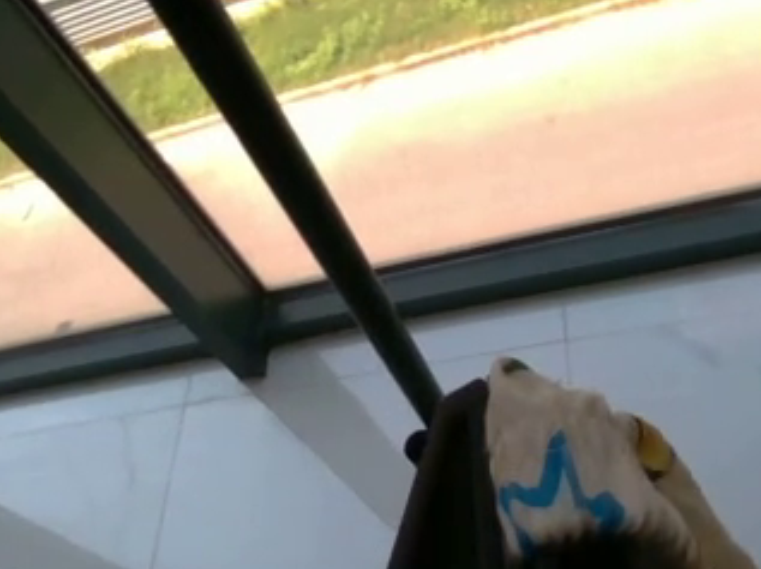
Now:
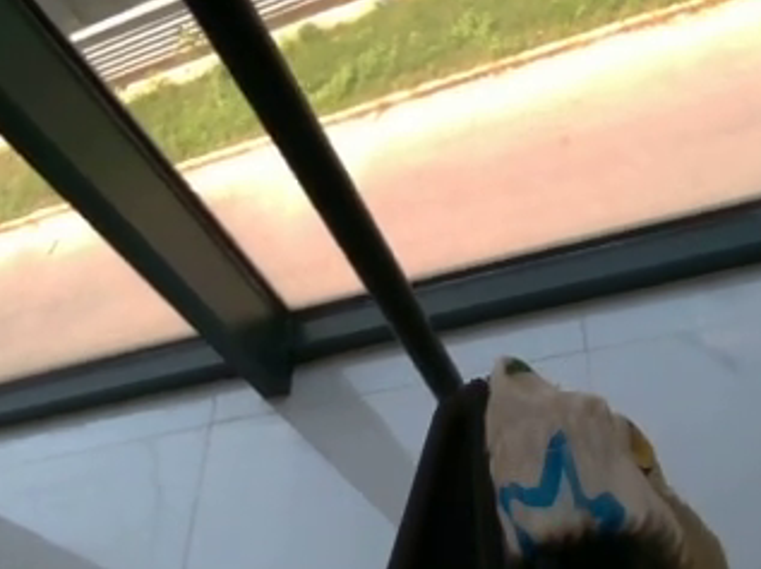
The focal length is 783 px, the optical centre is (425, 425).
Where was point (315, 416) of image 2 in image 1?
[291, 398]
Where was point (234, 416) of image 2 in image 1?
[208, 396]
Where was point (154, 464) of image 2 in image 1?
[127, 441]
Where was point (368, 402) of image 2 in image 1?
[345, 385]
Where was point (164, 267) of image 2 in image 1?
[139, 242]
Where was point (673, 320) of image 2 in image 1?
[654, 310]
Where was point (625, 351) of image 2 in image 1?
[605, 340]
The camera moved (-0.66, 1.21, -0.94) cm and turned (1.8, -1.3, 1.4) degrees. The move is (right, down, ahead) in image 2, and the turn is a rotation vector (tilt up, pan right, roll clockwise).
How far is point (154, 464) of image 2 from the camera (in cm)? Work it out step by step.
Match in image 1: (127, 441)
Lens distortion: small
Corrected for the turn = (127, 441) rotated by (-1.8, 1.3, -1.4) degrees = (148, 472)
Shift in y = 472 - 464 = 8 px, too small to triangulate
Depth by eye ≈ 132.1 cm
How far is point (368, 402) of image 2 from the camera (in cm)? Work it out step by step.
Match in image 1: (345, 385)
Lens distortion: small
Corrected for the turn = (345, 385) rotated by (-1.8, 1.3, -1.4) degrees = (362, 411)
Shift in y = 411 - 402 = 9 px, too small to triangulate
Depth by eye ≈ 123.0 cm
